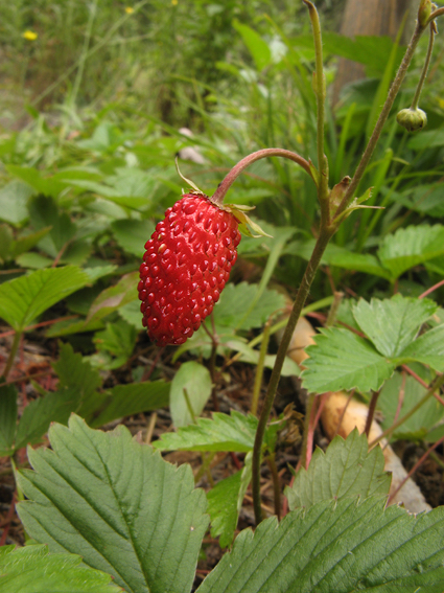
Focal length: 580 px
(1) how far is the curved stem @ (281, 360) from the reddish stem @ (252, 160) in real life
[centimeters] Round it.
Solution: Straight line: 3 centimeters.
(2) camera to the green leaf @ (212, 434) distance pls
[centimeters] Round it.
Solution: The depth is 10 centimeters.
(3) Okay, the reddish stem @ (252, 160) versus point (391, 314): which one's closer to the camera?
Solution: That's the reddish stem @ (252, 160).
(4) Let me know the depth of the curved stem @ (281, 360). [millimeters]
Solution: Depth: 86 millimeters.
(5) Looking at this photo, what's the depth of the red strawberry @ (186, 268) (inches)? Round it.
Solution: Looks like 3 inches.
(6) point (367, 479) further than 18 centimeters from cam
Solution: no
